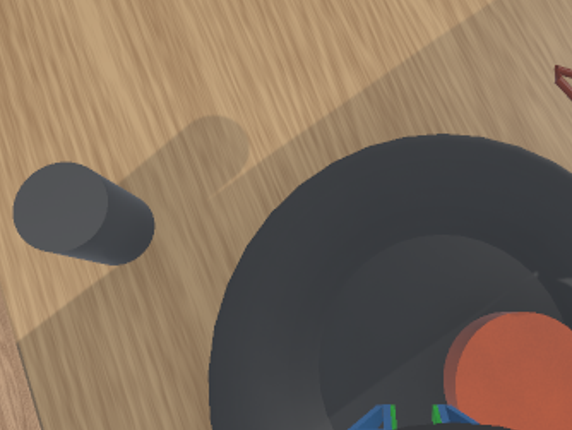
In camera coordinates, the plate at <410, 286> has a depth of 8.8 inches.
The gap from the gripper tips to the cap at <524, 377> is around 2.4 inches.
The approach depth from the fingertips to the cylinder at <81, 216> is about 1.1 inches.
In the left-right direction, the cylinder at <81, 216> is displaced from the claw by 4.1 inches to the left.
The arm's lateral step to align the jaws with pixel <91, 208> is 4.0 inches to the left.
